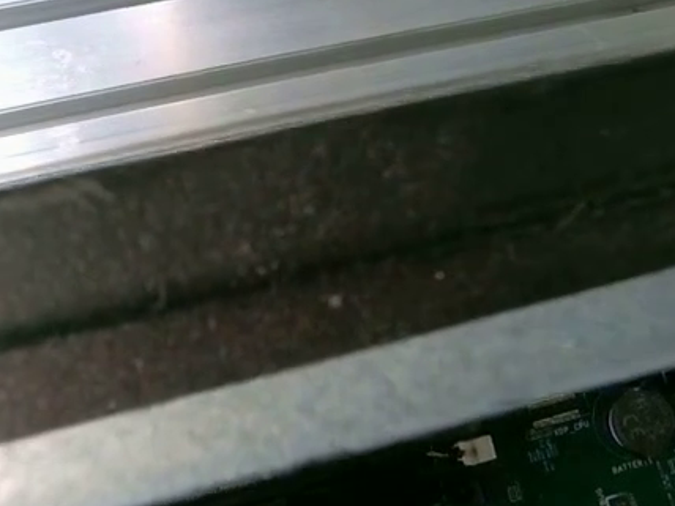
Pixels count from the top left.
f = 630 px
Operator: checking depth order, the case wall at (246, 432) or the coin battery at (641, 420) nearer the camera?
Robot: case wall
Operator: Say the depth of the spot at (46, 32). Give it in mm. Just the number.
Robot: 213
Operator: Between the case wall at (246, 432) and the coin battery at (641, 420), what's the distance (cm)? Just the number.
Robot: 18.6
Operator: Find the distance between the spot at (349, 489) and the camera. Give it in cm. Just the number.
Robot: 17.3
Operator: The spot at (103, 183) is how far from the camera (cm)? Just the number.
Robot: 3.3
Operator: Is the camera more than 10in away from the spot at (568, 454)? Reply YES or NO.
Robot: NO
